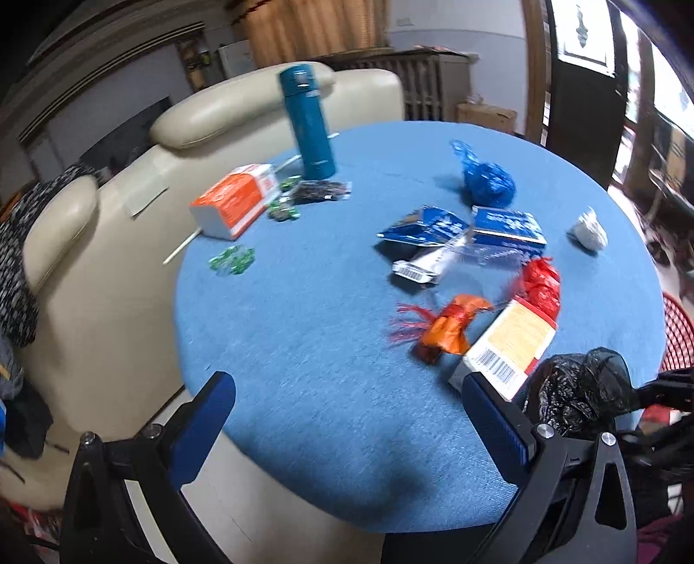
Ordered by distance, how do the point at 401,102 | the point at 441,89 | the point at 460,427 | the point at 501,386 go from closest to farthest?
the point at 501,386 → the point at 460,427 → the point at 401,102 → the point at 441,89

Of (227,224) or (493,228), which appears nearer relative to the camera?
(493,228)

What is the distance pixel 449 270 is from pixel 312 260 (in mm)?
156

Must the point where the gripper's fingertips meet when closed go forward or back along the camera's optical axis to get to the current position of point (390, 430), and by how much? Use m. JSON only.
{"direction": "forward", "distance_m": 0.049}

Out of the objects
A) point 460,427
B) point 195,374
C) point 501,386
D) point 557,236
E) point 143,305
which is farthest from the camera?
point 143,305

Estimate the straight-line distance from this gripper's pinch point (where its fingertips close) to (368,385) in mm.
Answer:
86

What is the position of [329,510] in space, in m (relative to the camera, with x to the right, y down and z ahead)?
(-0.012, 0.153, 0.147)

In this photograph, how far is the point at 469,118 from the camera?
5.220ft

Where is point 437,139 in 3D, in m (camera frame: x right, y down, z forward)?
(0.213, -0.372, 0.518)

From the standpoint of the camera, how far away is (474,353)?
16.6cm

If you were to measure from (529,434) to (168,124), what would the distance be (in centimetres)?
69.5

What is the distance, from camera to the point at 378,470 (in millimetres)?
162

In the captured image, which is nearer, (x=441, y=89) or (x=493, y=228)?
(x=493, y=228)

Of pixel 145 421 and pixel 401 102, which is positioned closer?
pixel 145 421

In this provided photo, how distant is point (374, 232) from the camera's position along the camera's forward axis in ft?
1.066

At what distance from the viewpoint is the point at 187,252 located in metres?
0.389

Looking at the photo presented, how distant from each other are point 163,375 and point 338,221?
27.83 inches

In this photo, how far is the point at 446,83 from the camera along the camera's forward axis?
1.371 metres

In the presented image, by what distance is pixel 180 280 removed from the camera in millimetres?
345

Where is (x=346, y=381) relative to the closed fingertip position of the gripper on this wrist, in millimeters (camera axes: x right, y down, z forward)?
(1, 34, 81)

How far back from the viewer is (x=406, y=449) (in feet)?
0.552

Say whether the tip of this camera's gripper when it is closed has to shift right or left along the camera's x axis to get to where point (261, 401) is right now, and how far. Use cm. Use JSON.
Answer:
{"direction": "left", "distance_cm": 7.3}

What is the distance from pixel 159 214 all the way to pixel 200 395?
56.2 centimetres

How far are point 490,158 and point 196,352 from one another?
600 millimetres

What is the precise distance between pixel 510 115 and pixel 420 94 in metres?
0.753

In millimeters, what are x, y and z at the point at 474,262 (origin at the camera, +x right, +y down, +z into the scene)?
(139, -38, 265)

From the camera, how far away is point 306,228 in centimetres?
35.6
